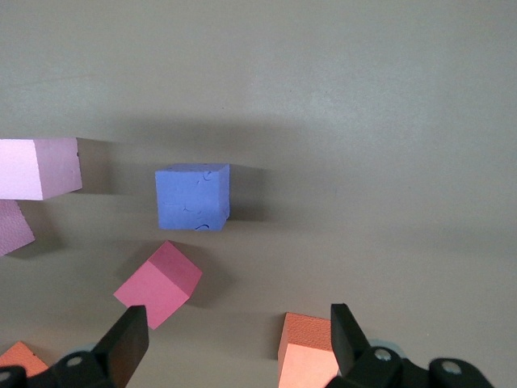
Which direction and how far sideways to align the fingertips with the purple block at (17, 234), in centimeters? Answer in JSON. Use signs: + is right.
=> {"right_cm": -27.2}
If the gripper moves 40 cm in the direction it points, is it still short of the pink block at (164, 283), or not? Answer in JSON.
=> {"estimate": false}
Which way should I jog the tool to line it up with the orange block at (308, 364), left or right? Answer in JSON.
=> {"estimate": "right"}
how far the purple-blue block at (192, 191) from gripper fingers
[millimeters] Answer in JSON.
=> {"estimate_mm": 160}
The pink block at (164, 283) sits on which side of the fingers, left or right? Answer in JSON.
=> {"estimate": "left"}
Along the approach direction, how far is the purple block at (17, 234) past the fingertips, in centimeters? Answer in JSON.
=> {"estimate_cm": 20.2}
